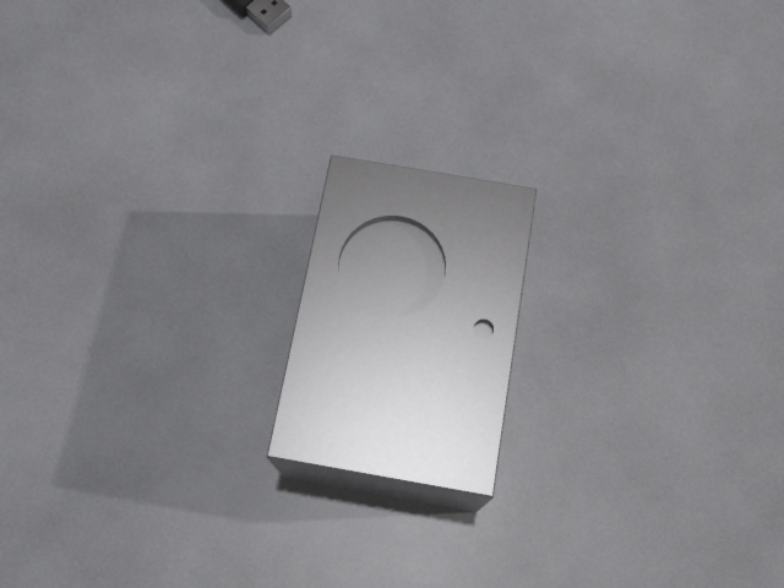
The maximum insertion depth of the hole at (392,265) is 4mm.
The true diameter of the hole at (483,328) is 6mm.
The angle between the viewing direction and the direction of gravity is 17°.
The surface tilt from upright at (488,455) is 90°.
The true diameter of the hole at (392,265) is 31mm.
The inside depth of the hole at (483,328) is 4mm.
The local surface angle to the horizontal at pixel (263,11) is 1°.
